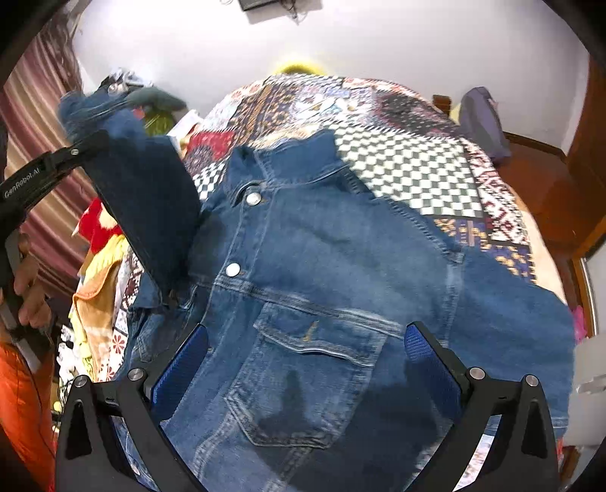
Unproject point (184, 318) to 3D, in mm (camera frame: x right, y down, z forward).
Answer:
(-163, 85, 273)

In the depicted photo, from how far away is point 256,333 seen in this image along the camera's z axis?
0.785 ft

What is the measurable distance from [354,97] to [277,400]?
0.66m

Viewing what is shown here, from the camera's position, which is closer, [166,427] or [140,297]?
[166,427]

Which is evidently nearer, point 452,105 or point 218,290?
point 218,290

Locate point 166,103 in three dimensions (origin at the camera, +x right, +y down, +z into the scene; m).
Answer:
(-0.992, -1.086, 1.169)

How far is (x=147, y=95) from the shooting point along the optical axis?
1.01m

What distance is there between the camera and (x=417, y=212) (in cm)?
26.1

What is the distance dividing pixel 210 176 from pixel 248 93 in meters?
0.39

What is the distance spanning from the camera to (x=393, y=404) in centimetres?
15.8

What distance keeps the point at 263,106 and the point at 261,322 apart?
0.56m

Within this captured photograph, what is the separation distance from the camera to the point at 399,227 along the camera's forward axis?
0.827 ft

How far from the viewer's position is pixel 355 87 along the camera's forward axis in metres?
0.53

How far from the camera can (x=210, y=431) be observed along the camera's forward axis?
0.15m

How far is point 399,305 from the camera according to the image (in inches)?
8.50

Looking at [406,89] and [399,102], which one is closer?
[399,102]

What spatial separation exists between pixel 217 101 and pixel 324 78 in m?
1.14

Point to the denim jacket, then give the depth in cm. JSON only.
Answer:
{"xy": [341, 272], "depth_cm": 24.9}
